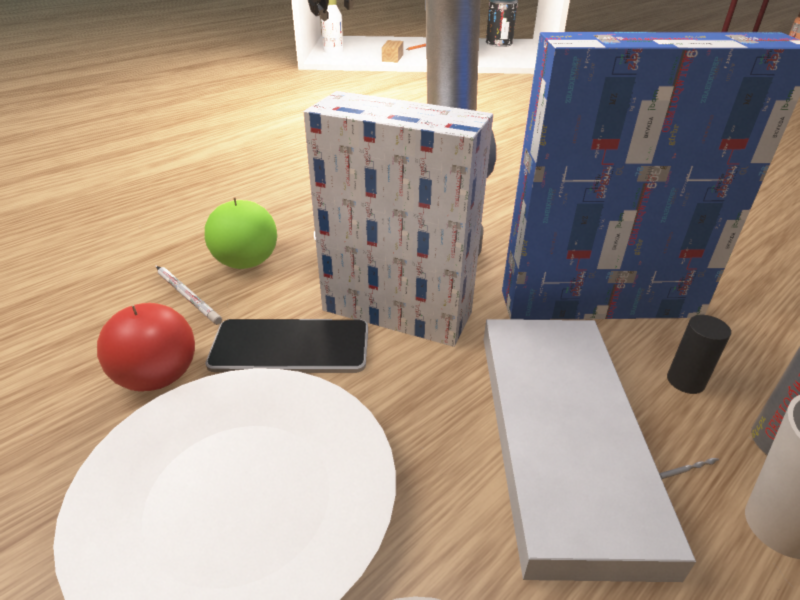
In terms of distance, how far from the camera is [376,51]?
146.6 centimetres

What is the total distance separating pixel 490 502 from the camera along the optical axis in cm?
43.2

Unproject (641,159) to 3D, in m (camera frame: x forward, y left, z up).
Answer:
(0.499, -0.215, 0.125)

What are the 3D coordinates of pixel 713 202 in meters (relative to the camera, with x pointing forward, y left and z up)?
(0.527, -0.295, 0.092)

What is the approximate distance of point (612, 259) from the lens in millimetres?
563

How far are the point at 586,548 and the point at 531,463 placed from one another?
7.1cm

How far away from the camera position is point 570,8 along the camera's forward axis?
2.031 m

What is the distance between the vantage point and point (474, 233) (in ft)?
1.738

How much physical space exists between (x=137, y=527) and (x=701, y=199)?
21.76 inches

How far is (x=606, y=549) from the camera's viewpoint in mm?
372

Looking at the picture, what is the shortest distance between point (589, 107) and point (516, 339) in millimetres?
216

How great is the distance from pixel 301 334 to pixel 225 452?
0.150 m

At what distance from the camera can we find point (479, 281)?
0.666 m

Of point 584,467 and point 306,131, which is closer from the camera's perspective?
point 584,467

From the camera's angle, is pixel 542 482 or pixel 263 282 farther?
pixel 263 282

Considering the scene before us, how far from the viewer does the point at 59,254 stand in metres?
0.705

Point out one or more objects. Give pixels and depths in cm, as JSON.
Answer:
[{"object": "box", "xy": [578, 460], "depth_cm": 42.9}]

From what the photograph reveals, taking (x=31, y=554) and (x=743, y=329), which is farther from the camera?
(x=743, y=329)
